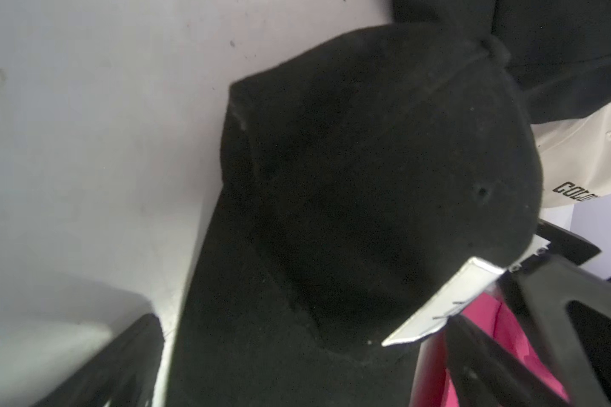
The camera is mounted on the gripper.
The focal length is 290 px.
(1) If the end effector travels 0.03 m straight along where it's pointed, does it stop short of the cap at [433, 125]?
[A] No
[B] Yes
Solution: [A]
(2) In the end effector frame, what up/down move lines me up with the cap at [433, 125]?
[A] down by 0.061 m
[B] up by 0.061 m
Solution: [B]
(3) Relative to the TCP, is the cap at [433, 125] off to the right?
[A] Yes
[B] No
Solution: [A]
